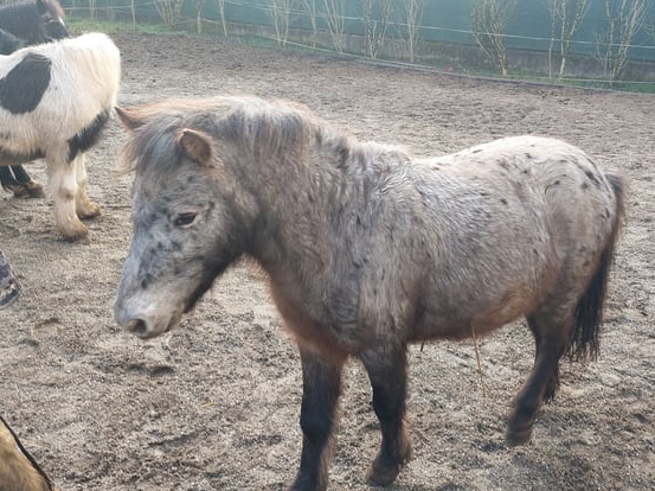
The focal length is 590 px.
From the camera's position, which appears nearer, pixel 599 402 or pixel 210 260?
pixel 210 260

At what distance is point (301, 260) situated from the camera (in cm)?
212

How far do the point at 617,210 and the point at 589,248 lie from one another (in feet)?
1.01

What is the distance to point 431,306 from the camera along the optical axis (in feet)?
7.54

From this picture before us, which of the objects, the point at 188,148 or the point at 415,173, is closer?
the point at 188,148

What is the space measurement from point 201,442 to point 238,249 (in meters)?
1.25

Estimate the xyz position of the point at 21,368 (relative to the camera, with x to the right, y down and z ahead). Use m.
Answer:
(-1.70, 0.69, 3.44)

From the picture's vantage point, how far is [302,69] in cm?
1271

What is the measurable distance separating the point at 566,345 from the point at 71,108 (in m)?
3.97

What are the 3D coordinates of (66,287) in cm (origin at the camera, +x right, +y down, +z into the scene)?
(-183, 30, 433)

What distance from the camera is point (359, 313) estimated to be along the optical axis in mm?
2113

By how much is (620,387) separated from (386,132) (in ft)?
17.6

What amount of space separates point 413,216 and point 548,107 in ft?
27.8

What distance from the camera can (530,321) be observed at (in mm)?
2909

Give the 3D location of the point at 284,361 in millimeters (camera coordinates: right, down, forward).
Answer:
(-245, 677, 3484)

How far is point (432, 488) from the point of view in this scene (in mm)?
2562

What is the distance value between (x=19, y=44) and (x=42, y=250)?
273 cm

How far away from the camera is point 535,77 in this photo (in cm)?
1257

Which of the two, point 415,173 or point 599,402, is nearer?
point 415,173

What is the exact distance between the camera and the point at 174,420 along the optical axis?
3.01m

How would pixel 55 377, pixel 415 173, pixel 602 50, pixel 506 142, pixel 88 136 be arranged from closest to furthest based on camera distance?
1. pixel 415 173
2. pixel 506 142
3. pixel 55 377
4. pixel 88 136
5. pixel 602 50

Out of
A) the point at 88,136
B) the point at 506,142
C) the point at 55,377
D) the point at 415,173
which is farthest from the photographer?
the point at 88,136

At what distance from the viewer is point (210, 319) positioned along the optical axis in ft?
12.8
